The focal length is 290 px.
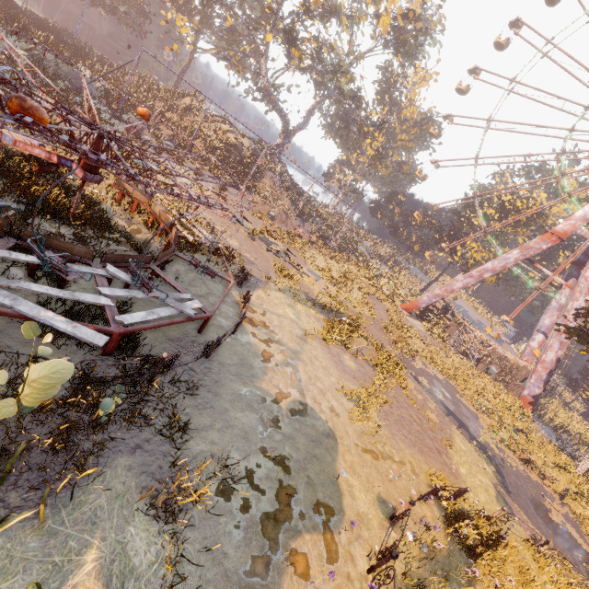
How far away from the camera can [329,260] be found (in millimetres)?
32938

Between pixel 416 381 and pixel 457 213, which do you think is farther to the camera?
pixel 457 213

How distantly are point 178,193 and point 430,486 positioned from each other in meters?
12.8

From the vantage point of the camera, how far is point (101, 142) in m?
8.99

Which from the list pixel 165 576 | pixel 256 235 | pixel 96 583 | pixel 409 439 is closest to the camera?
pixel 96 583

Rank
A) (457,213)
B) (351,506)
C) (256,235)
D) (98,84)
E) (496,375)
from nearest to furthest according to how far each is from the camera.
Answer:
(351,506)
(256,235)
(98,84)
(496,375)
(457,213)

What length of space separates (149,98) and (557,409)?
6701 centimetres

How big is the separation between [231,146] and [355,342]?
27839 millimetres

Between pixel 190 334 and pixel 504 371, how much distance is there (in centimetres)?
3581

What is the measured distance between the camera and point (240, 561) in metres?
5.57

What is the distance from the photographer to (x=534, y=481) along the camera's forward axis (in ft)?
61.7

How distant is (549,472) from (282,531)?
23.4 meters

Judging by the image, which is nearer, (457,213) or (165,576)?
(165,576)

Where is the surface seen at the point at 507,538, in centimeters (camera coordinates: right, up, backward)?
(757, -868, -1046)

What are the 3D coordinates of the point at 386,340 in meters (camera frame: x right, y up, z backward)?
(7.09, -3.53, -22.80)

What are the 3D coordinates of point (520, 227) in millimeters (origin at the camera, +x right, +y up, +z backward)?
(32581, 9622, -42469)

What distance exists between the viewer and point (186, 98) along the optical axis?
38875mm

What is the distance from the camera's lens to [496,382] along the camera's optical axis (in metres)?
33.0

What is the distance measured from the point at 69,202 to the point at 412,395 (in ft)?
60.9

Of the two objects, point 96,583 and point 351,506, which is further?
point 351,506

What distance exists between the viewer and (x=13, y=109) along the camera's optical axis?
528 cm

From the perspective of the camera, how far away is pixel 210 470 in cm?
657

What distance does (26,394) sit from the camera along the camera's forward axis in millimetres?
4207
